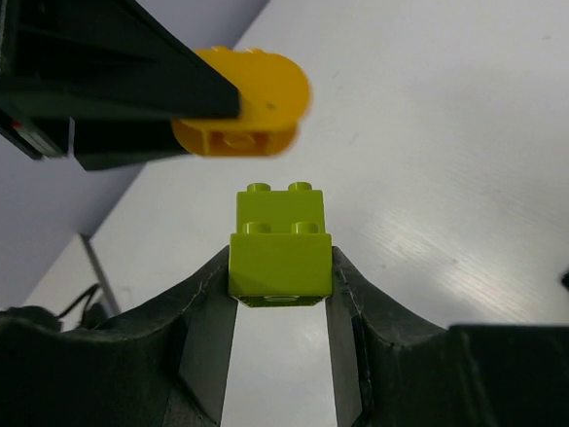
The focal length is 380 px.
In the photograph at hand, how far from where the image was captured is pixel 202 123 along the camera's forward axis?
0.155 meters

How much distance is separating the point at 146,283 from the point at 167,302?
50.1cm

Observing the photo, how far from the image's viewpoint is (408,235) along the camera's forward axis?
1.147 feet

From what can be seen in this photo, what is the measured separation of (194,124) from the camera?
0.155 meters

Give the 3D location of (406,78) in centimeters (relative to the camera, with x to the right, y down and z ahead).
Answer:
(13.9, -15.4, 42.7)

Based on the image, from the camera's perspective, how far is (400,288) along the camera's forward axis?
0.335m

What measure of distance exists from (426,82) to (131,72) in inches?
13.73

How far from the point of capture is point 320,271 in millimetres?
119

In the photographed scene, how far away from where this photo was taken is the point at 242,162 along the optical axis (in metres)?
0.538

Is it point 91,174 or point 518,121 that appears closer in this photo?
point 518,121

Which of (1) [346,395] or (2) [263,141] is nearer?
(1) [346,395]

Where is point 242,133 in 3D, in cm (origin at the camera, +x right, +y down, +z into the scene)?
(-1.8, -3.5, 16.7)

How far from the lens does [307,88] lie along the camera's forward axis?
0.167m

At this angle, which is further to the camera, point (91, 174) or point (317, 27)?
point (91, 174)

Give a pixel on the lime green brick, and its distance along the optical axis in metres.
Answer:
(280, 253), 0.121 metres

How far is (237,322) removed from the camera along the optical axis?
0.428 metres

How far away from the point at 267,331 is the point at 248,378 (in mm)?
50

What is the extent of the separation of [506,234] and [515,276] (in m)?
0.035
